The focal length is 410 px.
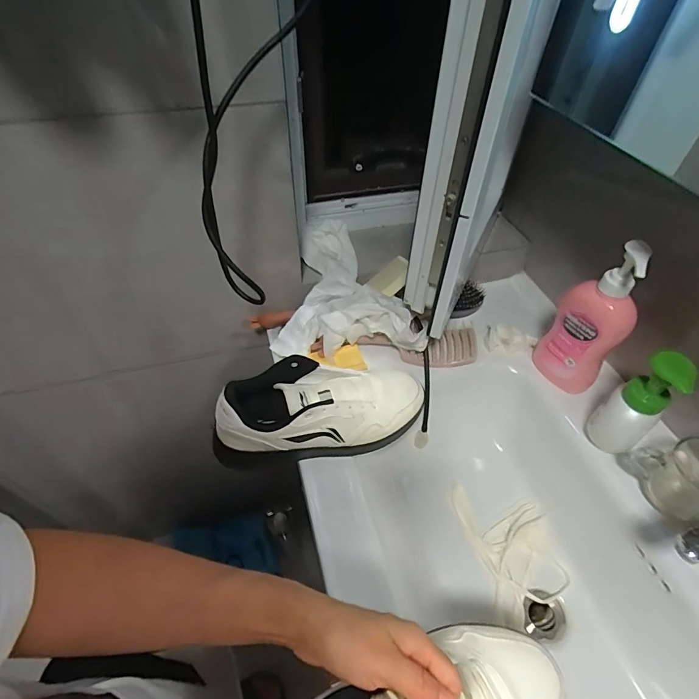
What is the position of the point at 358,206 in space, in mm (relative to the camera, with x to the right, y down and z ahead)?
(18, -268, 766)

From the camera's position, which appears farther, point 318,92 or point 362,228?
point 362,228

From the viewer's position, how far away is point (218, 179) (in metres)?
0.498

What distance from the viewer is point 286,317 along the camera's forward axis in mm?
663

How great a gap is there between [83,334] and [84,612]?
0.508m

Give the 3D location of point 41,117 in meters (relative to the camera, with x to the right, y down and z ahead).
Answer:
(-0.316, -0.238, 0.420)

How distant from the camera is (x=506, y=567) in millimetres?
568

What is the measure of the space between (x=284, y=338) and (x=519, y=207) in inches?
19.32

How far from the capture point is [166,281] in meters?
0.616

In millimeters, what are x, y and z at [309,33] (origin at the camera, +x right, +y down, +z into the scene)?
(-48, -382, 496)

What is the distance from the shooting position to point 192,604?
275 millimetres

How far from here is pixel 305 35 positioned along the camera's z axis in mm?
494

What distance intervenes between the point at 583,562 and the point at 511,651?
29.5 centimetres

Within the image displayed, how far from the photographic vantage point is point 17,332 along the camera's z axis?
629mm

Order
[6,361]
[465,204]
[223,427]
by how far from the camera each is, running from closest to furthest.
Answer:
[465,204], [223,427], [6,361]

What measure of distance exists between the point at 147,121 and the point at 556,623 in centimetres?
78.1

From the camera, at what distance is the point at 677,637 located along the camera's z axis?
1.721ft

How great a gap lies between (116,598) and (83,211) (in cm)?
44.2

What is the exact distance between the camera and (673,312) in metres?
0.574

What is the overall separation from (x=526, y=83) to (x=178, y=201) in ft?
1.413

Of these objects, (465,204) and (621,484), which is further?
(621,484)

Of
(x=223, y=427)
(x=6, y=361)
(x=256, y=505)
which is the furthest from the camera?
(x=256, y=505)

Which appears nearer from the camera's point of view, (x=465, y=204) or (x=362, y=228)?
(x=465, y=204)
